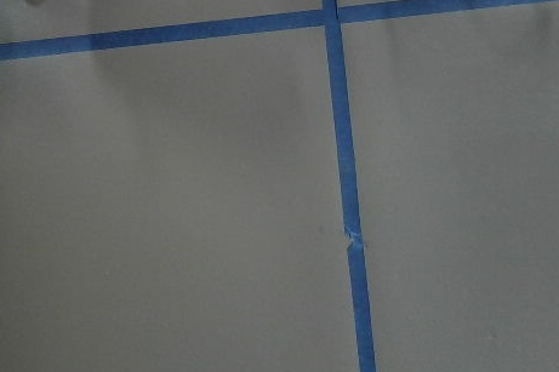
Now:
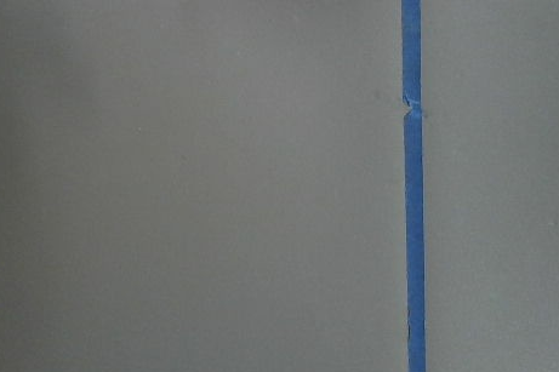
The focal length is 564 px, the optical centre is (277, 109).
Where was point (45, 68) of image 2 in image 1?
[20, 222]
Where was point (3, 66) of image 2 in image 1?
out of view
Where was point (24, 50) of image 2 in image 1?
[0, 207]
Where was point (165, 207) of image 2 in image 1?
[135, 343]
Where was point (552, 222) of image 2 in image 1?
[491, 337]
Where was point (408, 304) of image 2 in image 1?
out of view
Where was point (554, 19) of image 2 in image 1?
[475, 154]
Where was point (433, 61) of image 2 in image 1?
[369, 196]
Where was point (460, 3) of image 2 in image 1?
[388, 143]
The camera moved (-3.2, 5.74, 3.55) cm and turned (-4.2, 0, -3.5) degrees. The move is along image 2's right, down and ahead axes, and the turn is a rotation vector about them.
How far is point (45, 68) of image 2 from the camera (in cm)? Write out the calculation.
In image 1: (20, 222)
Lens distortion: small
With the camera's turn undone = (20, 222) rotated by (4.2, 0, 3.5) degrees = (18, 164)
Shift in y = 164 − 68 = 96 px
Pixels from centre = 164 − 109 = 55 px
Depth = (focal length × move down − pixels from centre × move ahead) / shift = (564 × 5.74 − 55 × 3.55) / 96 = (3237.36 − 195.25) / 96 = 3042.11 / 96 = 31.7 cm
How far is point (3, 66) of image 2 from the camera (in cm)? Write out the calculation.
In image 1: out of view, so can't triangulate
Depth ≈ 31.7 cm
